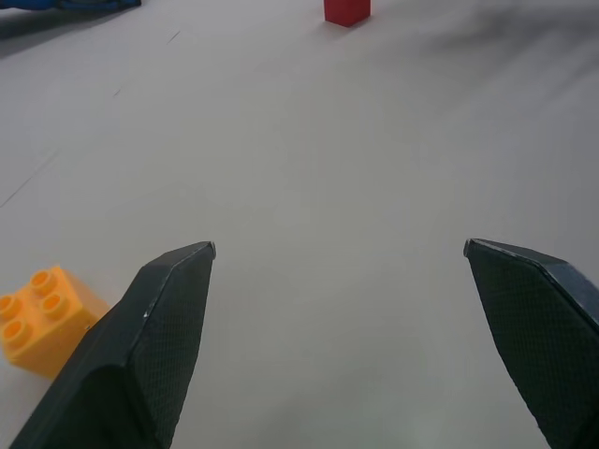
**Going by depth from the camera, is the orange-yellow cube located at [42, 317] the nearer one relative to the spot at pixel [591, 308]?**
no

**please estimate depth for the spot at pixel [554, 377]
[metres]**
about 0.067 m

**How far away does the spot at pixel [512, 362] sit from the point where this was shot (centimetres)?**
about 8.0 cm

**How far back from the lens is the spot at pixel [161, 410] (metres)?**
about 0.064 m

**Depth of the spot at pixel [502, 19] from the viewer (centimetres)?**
about 30.1 cm

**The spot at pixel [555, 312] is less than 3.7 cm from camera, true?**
no

